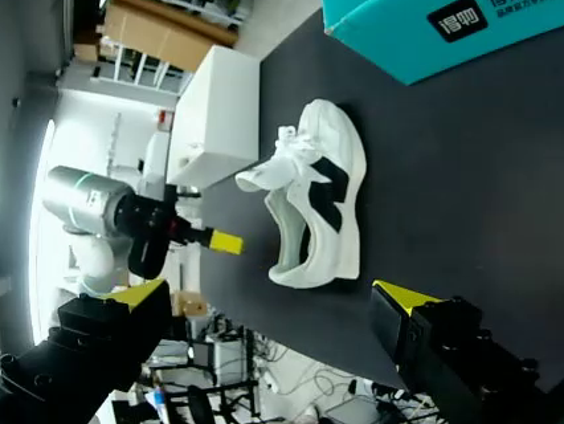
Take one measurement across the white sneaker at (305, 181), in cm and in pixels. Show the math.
Physical size ≈ 23.2 cm
Endpoints: (287, 128), (339, 277)
Size in pixels = √((339 - 287)² + (277 - 128)²) = 158 px
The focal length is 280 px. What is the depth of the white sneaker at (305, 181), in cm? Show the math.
Depth = focal length · physical size / size in pixels = 280 · 23.2 / 158 = 41.1 cm
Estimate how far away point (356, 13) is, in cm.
22.5
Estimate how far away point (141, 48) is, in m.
3.20
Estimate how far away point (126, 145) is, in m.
4.39
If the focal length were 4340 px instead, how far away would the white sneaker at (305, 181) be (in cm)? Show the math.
Depth = focal length · physical size / size in pixels = 4340 · 23.2 / 158 = 637.3 cm
